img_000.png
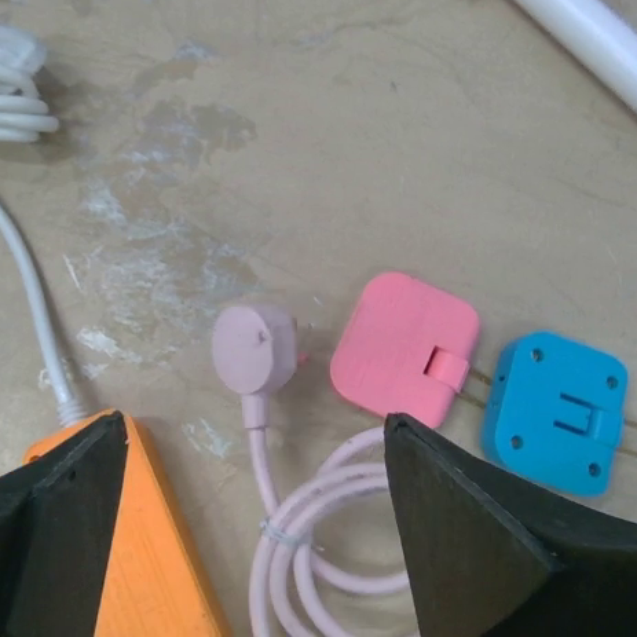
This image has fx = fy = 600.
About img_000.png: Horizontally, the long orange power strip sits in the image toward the left.
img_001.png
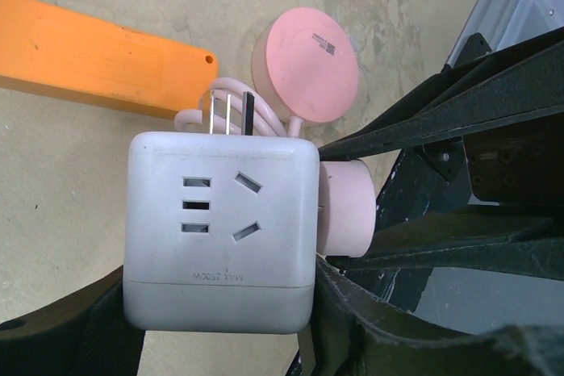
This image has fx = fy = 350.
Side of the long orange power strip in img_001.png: left.
